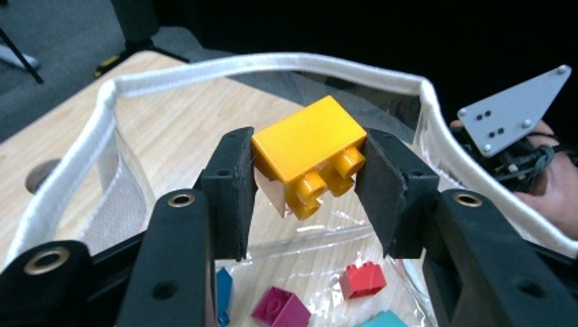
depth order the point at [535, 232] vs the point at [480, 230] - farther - the point at [535, 232]
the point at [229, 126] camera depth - 15.7 inches
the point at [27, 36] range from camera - 63.1 inches
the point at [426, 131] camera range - 5.9 inches
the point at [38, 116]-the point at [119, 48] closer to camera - the point at [38, 116]
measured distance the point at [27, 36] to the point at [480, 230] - 88.1 inches
